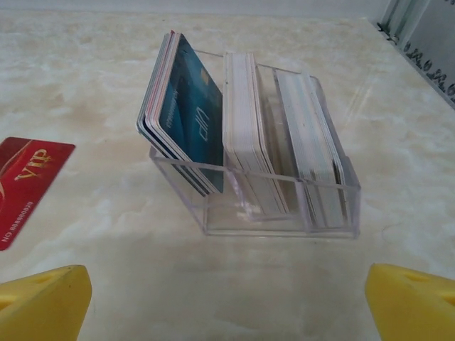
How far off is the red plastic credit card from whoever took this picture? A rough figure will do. 19 cm
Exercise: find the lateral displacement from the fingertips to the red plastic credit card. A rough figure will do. left by 14 cm
